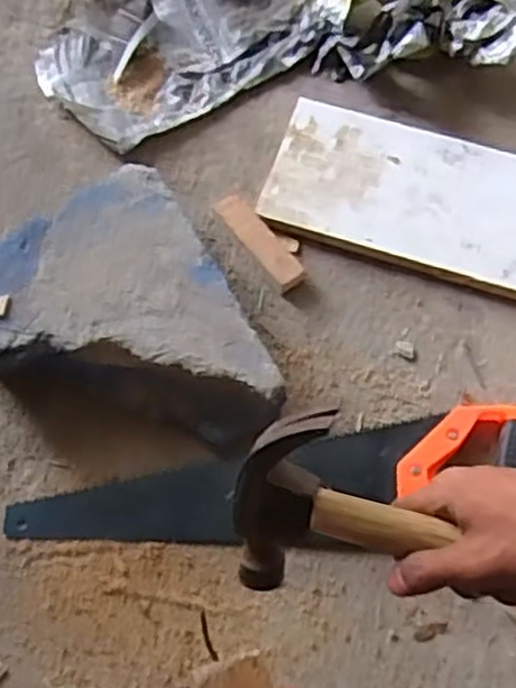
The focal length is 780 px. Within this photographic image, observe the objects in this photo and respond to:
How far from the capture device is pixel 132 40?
76.3 centimetres

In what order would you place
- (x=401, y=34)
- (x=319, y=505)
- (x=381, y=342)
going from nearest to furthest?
1. (x=319, y=505)
2. (x=381, y=342)
3. (x=401, y=34)

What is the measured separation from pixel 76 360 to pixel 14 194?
21.7cm

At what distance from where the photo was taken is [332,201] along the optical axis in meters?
0.71

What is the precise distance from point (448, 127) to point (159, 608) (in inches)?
20.47

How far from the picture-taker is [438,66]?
780 millimetres

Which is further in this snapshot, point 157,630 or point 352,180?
point 352,180

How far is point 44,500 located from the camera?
1.988 feet

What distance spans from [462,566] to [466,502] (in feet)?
0.11

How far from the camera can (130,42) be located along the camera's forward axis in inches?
30.04

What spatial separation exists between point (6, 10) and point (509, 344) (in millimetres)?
593

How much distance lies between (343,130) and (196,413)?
1.012 feet

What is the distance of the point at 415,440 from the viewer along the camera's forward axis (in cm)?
63.1

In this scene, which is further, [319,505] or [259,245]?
[259,245]

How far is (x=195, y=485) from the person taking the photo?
610mm

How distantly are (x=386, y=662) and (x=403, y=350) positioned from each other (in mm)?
254

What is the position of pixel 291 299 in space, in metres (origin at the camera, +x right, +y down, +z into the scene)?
(0.029, -0.039, 0.685)

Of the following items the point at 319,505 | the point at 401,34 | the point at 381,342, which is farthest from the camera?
the point at 401,34

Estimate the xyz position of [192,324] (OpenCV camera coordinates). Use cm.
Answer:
(-5.0, -1.4, 59.3)

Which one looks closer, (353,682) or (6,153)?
(353,682)

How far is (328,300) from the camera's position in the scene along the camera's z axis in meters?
0.68

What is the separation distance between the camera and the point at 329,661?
1.849 ft

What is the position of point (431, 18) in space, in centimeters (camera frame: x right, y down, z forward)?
(16.1, -30.1, 74.4)
